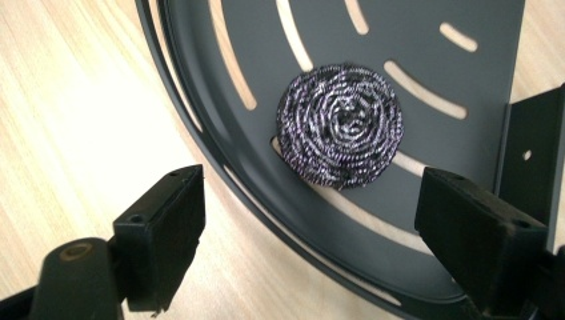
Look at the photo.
1. How much is the distance from the surface at (392, 36) to the surface at (247, 20), in centimeters? No need to be exact. Reply in plain English.
Measured in 3D, the distance from the surface at (392, 36) to the surface at (247, 20) is 9 cm.
2. Please tell me the depth of the steel scrubber as seen from the camera. Answer in centimeters. No need to be exact. Reply in plain English.
As far as I can tell, the steel scrubber is 13 cm from the camera.
3. Find the distance between the dark slotted tray at (465, 86) and the camera. Answer in centimeters. No need to be exact. Reply in plain English.
The depth of the dark slotted tray at (465, 86) is 17 cm.
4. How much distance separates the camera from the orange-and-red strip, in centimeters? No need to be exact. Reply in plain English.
No orange-and-red strip in view, so I can't say.
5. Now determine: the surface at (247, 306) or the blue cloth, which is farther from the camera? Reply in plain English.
I don't see any blue cloth in this image.
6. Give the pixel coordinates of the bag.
The camera can't see the bag from here.
